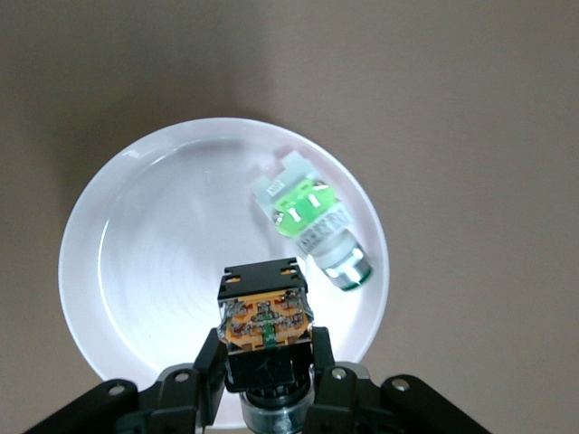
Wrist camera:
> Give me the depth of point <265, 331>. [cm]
13 cm
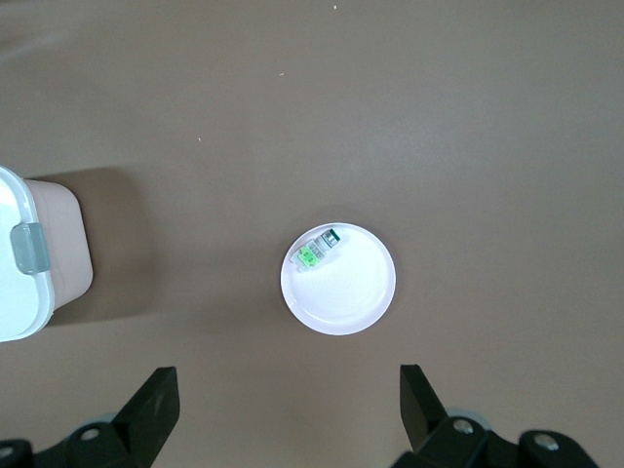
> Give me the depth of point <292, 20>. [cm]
58 cm
